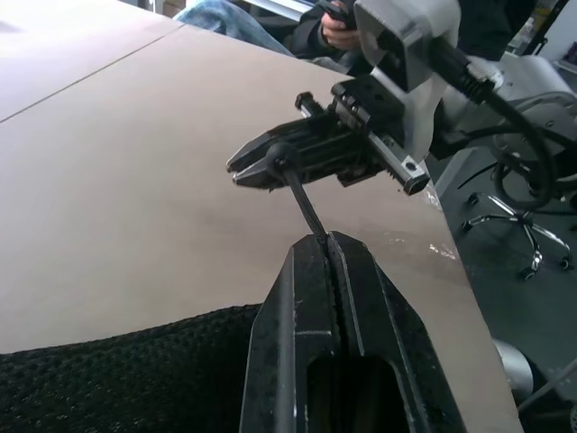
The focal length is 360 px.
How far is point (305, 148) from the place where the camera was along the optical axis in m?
0.196

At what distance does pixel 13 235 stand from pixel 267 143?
0.152 metres

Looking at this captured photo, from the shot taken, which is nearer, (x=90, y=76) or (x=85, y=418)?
(x=85, y=418)

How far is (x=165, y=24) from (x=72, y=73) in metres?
0.275

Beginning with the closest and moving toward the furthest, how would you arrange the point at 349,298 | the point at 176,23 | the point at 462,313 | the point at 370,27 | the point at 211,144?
the point at 349,298
the point at 370,27
the point at 462,313
the point at 211,144
the point at 176,23

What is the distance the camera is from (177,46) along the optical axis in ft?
1.677

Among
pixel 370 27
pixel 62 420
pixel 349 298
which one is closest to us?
pixel 349 298

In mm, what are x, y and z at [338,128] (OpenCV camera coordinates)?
(29, -53, 210)

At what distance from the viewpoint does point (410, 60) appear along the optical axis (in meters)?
0.179

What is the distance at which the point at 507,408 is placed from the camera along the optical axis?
0.191m

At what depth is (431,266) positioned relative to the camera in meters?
0.272

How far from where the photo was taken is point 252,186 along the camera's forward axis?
0.197m

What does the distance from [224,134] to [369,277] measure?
30.2cm

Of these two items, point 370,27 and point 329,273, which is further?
point 370,27

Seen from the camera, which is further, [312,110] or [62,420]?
[312,110]

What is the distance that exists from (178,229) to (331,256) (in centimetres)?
17.7

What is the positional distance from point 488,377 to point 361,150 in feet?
0.495

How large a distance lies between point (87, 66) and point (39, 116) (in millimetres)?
128

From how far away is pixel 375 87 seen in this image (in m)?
0.210

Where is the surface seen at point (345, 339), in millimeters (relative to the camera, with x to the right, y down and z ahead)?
(10, 21, 61)

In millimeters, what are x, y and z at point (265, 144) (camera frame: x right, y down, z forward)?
(-13, -41, 201)

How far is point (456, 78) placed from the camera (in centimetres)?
17.5

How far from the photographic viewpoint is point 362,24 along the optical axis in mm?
190
